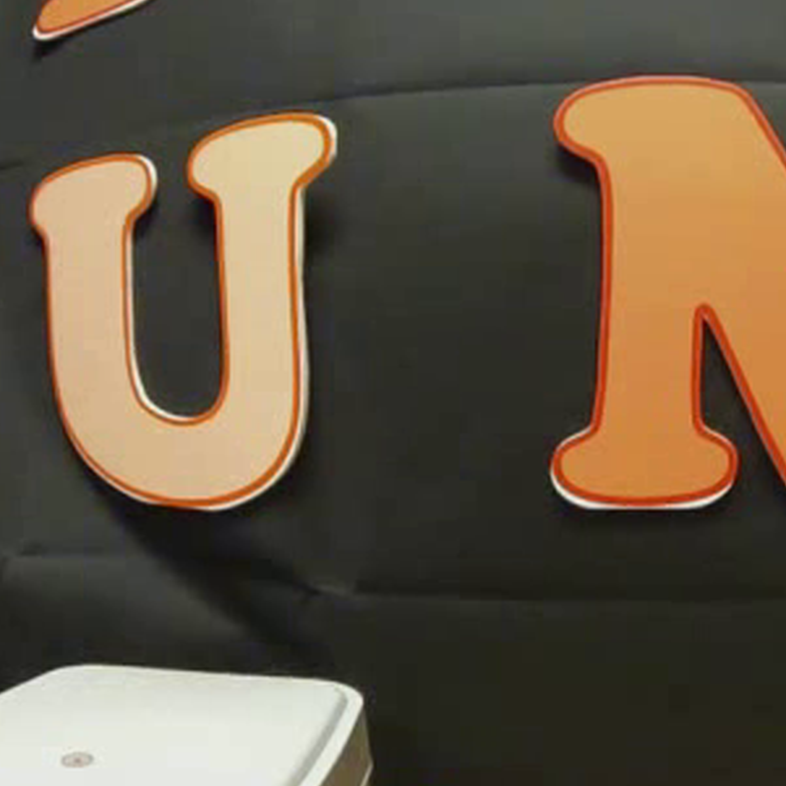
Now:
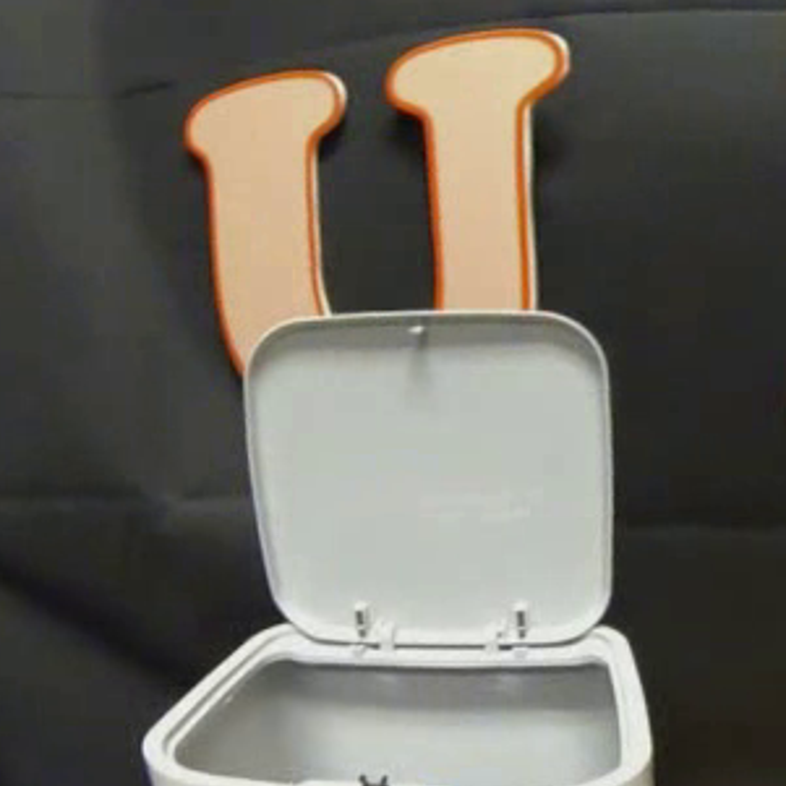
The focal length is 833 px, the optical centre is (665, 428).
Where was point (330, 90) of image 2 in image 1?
[144, 172]
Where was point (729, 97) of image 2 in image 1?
[497, 173]
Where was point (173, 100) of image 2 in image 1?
[22, 178]
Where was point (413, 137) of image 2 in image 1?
[208, 219]
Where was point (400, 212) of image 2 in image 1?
[196, 292]
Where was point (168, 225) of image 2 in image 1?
[14, 297]
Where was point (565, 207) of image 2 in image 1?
[337, 287]
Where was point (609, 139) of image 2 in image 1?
[382, 219]
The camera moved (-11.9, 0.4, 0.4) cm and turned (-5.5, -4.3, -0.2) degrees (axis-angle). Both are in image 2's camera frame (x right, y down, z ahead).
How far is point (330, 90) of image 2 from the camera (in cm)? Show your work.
In image 1: (144, 172)
Lens distortion: too large to triangulate
Estimated depth ≈ 55.8 cm
